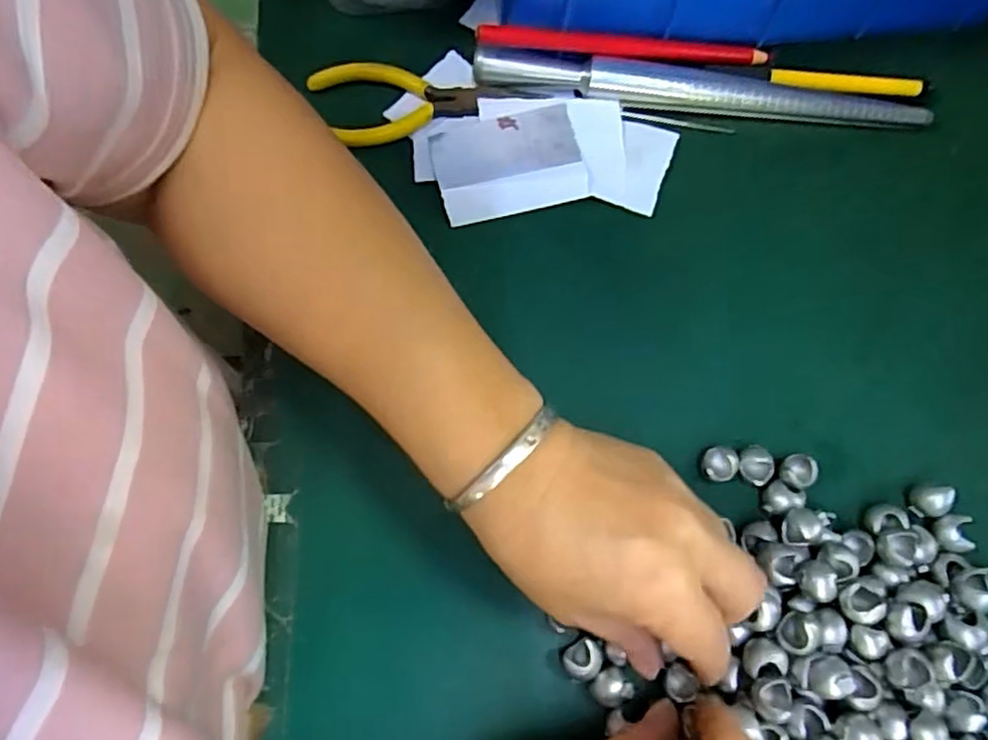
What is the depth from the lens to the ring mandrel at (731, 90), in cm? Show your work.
Opposite edges: (474, 67), (933, 116)
Actual size across the line of sight ≈ 24.4 cm
Size in pixels = √((933 − 474)² + (116 − 67)²) = 462 px
Focal length ≈ 660 px
Depth = focal length × actual size / size in pixels = 660 × 24.4 / 462 = 34.9 cm
